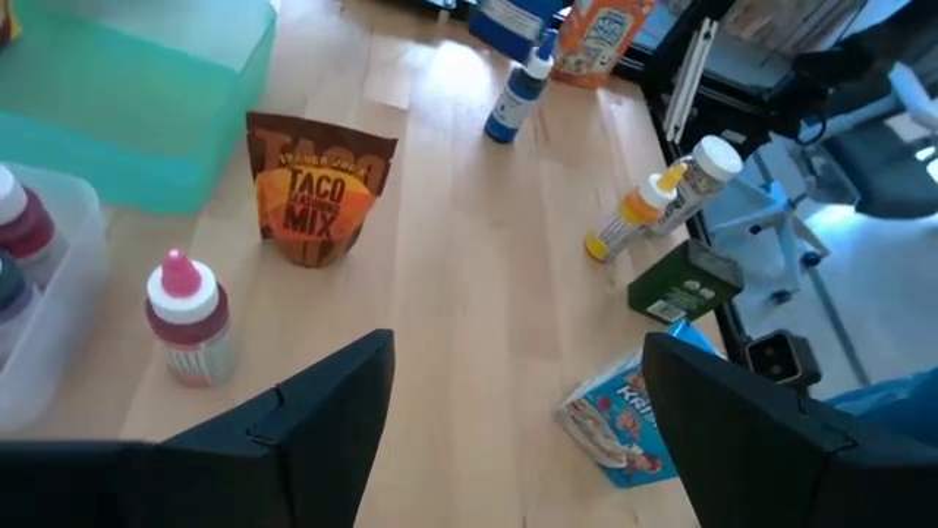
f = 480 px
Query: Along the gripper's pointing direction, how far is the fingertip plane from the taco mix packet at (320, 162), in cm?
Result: Approx. 18.1 cm.
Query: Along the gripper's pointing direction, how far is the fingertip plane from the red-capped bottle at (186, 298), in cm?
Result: Approx. 9.5 cm.
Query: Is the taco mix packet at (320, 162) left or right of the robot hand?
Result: Left.
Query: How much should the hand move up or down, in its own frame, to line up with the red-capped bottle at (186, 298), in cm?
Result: Down by 2.9 cm.
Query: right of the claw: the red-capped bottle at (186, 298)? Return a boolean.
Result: False
